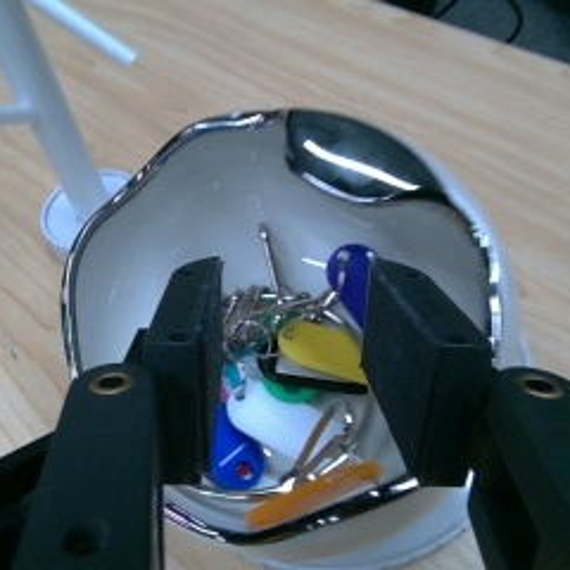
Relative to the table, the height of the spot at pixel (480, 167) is 0.0 inches.
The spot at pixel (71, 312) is 3.2 inches above the table.
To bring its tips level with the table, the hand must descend 4.5 inches.
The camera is 8.4 inches above the table.
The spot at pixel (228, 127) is 4.1 inches above the table.
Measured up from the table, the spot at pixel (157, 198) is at 3.2 inches.
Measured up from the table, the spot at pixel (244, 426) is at 1.0 inches.
